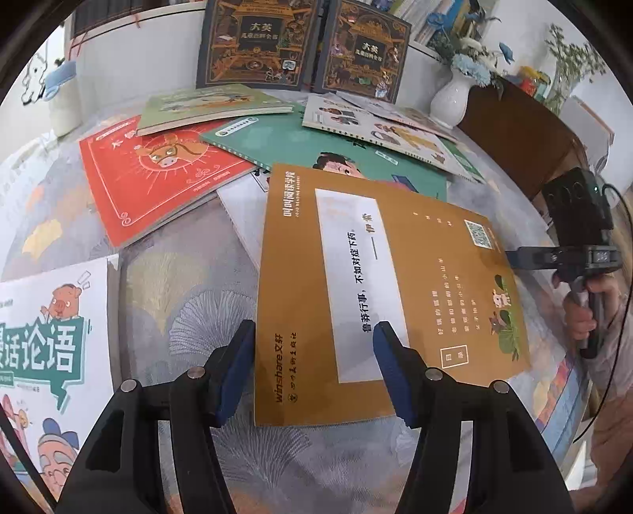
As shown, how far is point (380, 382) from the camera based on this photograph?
0.354ft

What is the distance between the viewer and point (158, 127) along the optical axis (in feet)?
0.539

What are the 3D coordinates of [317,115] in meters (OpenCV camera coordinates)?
(0.003, -0.171, 0.243)

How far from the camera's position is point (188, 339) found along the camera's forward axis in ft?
0.349

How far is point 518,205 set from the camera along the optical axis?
12.80 inches

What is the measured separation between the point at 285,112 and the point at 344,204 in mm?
146

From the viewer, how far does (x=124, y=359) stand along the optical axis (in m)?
0.090

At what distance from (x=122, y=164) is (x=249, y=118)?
0.433 feet

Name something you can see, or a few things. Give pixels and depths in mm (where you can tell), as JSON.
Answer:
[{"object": "white vase", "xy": [451, 99], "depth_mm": 427}, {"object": "teal book", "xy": [317, 146], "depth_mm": 201}, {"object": "patterned tablecloth", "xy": [186, 285], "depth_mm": 122}, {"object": "pale picture book", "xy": [380, 131], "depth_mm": 260}, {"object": "wooden cabinet", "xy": [522, 135]}, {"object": "ochre book", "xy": [435, 285], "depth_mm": 147}]

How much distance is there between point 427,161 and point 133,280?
0.297m

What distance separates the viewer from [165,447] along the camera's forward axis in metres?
0.072

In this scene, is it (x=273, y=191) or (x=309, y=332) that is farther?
(x=273, y=191)

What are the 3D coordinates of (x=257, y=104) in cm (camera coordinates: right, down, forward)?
(-6.1, -17.1, 21.6)

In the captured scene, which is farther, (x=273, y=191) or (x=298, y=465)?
(x=273, y=191)

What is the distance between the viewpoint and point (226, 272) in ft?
0.432

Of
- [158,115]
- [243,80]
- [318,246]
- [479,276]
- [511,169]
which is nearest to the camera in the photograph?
[318,246]

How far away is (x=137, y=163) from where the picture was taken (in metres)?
0.152

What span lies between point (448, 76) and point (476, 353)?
27.83 inches
